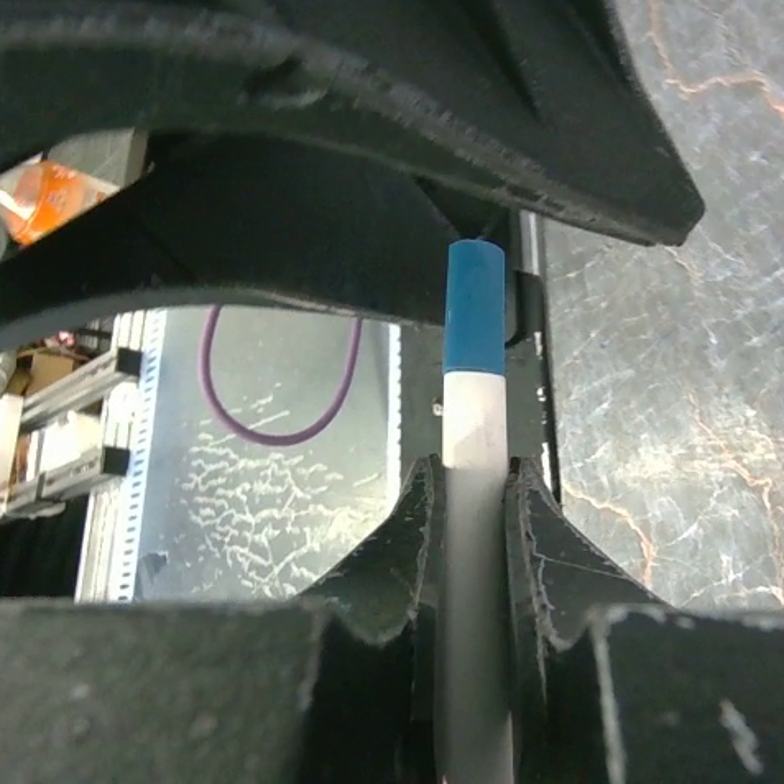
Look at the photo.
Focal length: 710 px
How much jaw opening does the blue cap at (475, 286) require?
1.2 cm.
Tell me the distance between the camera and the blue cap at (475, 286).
15.1 cm.
